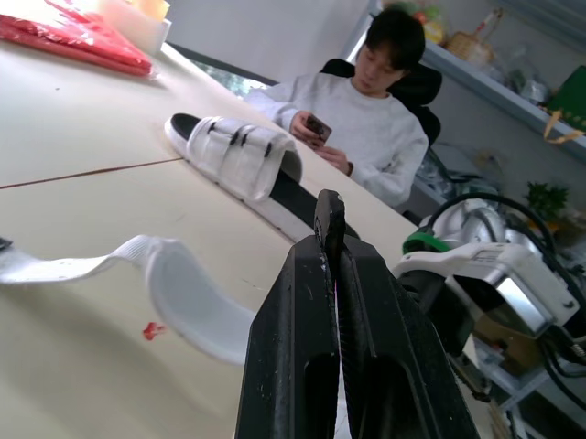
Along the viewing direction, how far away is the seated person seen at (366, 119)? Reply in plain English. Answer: The seated person seen at (366, 119) appears at a camera distance of 116.5 centimeters.
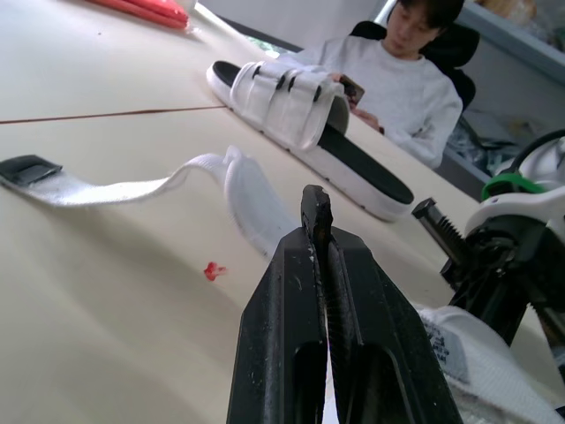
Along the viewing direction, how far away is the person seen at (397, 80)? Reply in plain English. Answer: The person seen at (397, 80) appears at a camera distance of 108.5 centimeters.
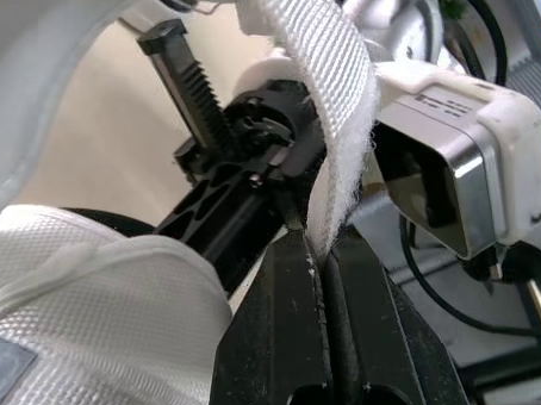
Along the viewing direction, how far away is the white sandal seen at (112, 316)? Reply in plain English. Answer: The white sandal seen at (112, 316) appears at a camera distance of 8.8 centimeters.
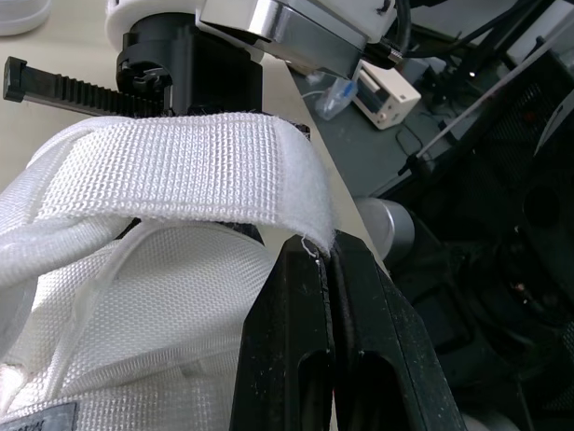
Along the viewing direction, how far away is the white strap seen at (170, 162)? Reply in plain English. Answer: The white strap seen at (170, 162) appears at a camera distance of 7.2 centimeters.
